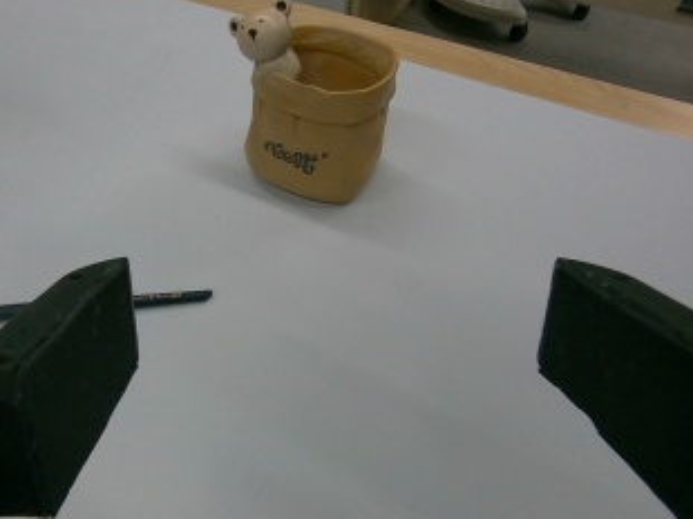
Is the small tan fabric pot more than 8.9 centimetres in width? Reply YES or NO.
NO
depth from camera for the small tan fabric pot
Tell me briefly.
Approximately 24.3 centimetres.
